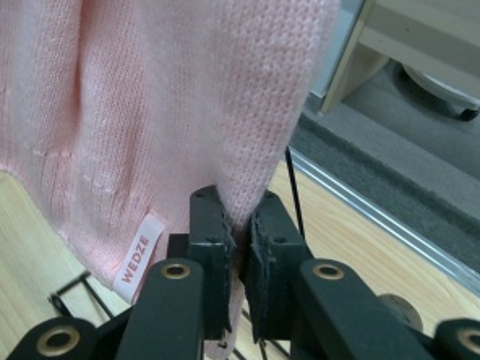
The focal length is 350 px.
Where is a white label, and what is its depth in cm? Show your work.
Position in the image: (137, 260)
Edges: (121, 295), (155, 218)
Size in the image = √((155 − 121)² + (295 − 218)²) = 84 px
Actual size ≈ 4.2 cm
Depth = focal length × actual size / size in the image = 350 × 4.2 / 84 = 17.5 cm
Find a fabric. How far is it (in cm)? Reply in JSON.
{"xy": [125, 99], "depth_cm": 14.6}
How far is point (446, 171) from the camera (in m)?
1.30
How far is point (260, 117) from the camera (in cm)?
8.5
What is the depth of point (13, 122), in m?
0.17
